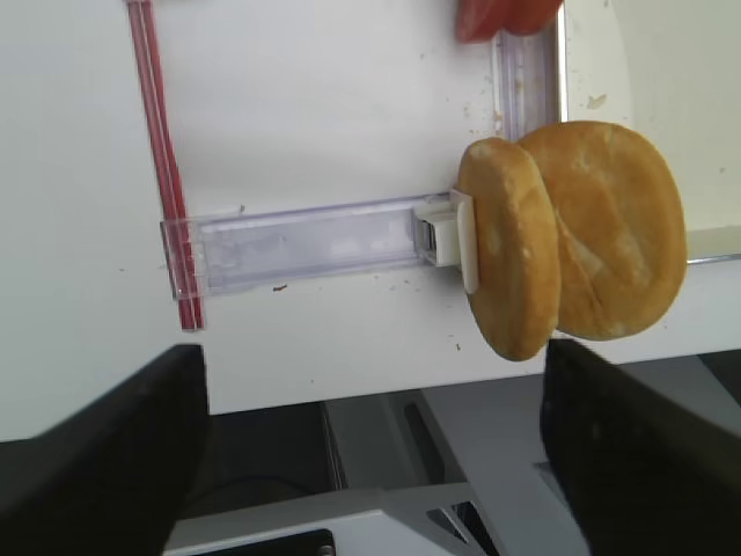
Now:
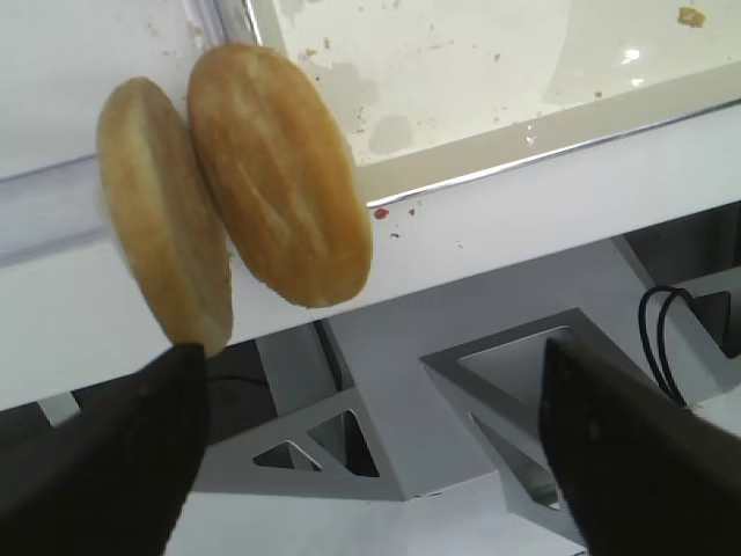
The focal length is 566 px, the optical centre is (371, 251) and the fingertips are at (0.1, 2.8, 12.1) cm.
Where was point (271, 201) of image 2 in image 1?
[585, 239]
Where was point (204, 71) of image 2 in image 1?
[541, 138]
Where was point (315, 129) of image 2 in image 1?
[664, 182]
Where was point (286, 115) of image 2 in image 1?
[638, 169]
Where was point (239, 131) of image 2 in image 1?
[571, 183]
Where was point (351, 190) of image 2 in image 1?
[683, 233]
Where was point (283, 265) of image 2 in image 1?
[575, 298]
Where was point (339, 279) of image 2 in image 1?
[650, 307]
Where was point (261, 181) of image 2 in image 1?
[580, 223]
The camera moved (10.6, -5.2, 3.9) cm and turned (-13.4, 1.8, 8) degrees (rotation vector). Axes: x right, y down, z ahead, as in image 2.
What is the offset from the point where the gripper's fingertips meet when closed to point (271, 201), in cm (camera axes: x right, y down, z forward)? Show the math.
Same point in image 1: (585, 239)
Lens distortion: small
With the camera's turn undone = (585, 239) rotated by (13.4, -1.8, -8) degrees = (560, 75)
Shift in x = 560 - 271 = 289 px
Pixels from centre = 560 - 371 = 189 px
Depth = (focal length × move right - pixels from centre × move ahead) / shift = (566 × 10.6 - 189 × 3.9) / 289 = (5999.6 - 737.1) / 289 = 5262.5 / 289 = 18.2 cm
Right of the camera = (x - centre x) × depth / focal length = (271 - 371) × 18.2 / 566 = -3.2 cm
Down from the camera = (y - centre y) × depth / focal length = (201 - 251) × 18.2 / 566 = -1.6 cm
From the fingertips = (right, down, depth) - fingertips = (-3.2, -1.6, 18.2) - (0.1, 2.8, 12.1) = (-3.3, -4.4, 6.1) cm
Would the fingertips close on that exact spot? no
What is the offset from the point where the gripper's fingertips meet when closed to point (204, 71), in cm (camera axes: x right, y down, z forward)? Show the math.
Same point in image 1: (541, 138)
Lens distortion: small
With the camera's turn undone = (541, 138) rotated by (13.4, -1.8, -8) degrees = (507, -31)
Shift in x = 507 - 204 = 303 px
Pixels from centre = 507 - 371 = 136 px
Depth = (focal length × move right - pixels from centre × move ahead) / shift = (566 × 10.6 - 136 × 3.9) / 303 = (5999.6 - 530.4) / 303 = 5469.2 / 303 = 18.1 cm
Right of the camera = (x - centre x) × depth / focal length = (204 - 371) × 18.1 / 566 = -5.3 cm
Down from the camera = (y - centre y) × depth / focal length = (71 - 251) × 18.1 / 566 = -5.8 cm
From the fingertips = (right, down, depth) - fingertips = (-5.3, -5.8, 18.1) - (0.1, 2.8, 12.1) = (-5.4, -8.6, 6.0) cm
Would the fingertips close on that exact spot? no
